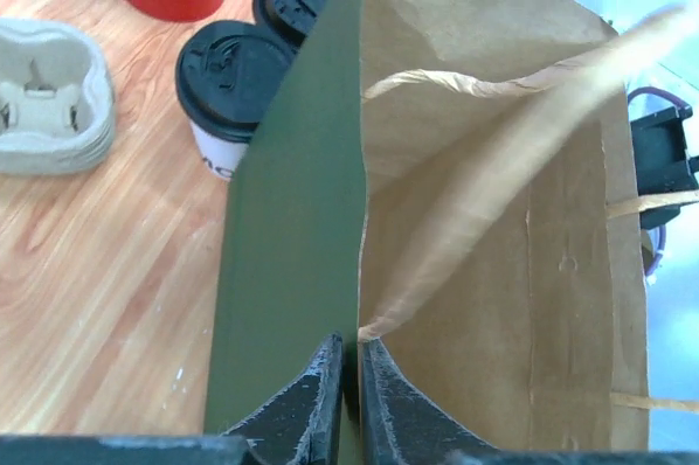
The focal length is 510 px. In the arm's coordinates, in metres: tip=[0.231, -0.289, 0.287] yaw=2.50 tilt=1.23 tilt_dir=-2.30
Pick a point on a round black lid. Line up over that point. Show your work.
Round black lid: at (235, 59)
Going straight down, the gripper lands at: (264, 413)
Error right in the image: about -0.047 m
Error up in the image: about 0.226 m
Image right, in the arm's axes = (cos(yaw), sin(yaw)) = (cos(2.50), sin(2.50)) = (-0.801, 0.598)
Image up, in the arm's axes = (-sin(yaw), cos(yaw)) = (-0.598, -0.801)
Move = error right * image right + error up * image up = -0.047 * (-0.801, 0.598) + 0.226 * (-0.598, -0.801) = (-0.098, -0.209) m
Target = tip + move = (0.231, -0.289) + (-0.098, -0.209) = (0.133, -0.498) m
Distance to move = sqrt((-0.098)^2 + (-0.209)^2) = 0.231 m
Lined up already (within 0.02 m)? 0.231 >= 0.02, so no
